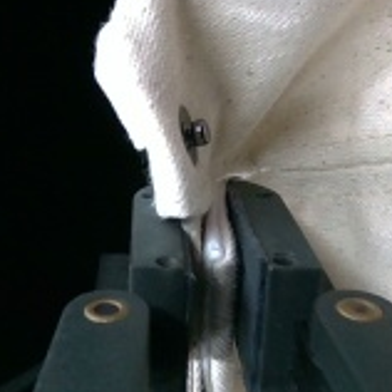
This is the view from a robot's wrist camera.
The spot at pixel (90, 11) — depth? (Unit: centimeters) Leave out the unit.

109.1

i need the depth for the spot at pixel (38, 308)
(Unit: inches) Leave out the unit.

44.7

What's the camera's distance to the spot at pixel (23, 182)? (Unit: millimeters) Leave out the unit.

1079

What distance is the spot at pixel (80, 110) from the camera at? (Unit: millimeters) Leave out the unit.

1111

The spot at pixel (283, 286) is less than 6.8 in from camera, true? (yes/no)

yes

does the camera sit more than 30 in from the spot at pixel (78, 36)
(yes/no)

yes

